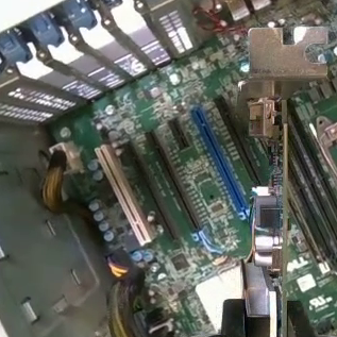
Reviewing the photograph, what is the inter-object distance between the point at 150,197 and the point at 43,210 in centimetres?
8.4

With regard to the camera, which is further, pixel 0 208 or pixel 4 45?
pixel 0 208

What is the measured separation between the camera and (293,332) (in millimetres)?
115

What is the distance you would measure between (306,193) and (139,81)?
16.4 centimetres

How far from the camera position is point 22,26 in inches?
9.40

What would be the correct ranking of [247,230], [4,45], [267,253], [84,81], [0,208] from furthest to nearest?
[247,230] > [84,81] > [0,208] > [4,45] > [267,253]

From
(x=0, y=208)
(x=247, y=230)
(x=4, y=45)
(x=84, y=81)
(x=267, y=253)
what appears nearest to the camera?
(x=267, y=253)

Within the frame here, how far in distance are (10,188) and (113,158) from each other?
0.285ft

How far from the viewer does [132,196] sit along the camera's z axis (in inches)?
13.64

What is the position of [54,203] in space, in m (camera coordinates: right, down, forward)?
(-0.076, 0.024, 0.298)

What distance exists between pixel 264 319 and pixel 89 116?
266mm

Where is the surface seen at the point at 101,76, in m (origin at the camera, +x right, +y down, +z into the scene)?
(-0.046, -0.065, 0.310)

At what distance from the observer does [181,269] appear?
347mm

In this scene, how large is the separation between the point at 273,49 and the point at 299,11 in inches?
8.95

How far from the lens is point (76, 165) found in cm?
34.5

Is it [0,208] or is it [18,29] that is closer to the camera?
[18,29]

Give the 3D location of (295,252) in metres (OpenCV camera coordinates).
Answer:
(0.104, 0.069, 0.331)

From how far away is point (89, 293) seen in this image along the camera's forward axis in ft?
1.015

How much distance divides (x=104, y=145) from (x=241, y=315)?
0.771 feet

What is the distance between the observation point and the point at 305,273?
32.9 centimetres

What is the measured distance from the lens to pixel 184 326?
348 mm

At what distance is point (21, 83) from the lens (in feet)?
0.854

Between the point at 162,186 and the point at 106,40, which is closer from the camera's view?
the point at 106,40
